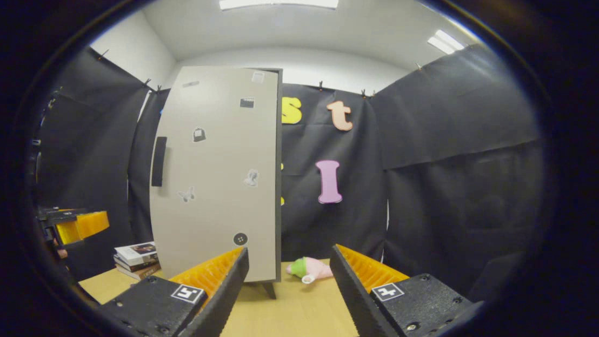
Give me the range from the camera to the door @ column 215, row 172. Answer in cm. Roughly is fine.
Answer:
42 cm
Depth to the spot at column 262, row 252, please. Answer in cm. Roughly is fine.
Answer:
41 cm
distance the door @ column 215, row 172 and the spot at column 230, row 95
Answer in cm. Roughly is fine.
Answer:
28 cm
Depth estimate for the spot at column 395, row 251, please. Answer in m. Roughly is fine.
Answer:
0.92 m
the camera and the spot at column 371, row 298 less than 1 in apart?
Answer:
nope
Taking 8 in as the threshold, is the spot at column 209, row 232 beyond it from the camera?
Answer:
yep
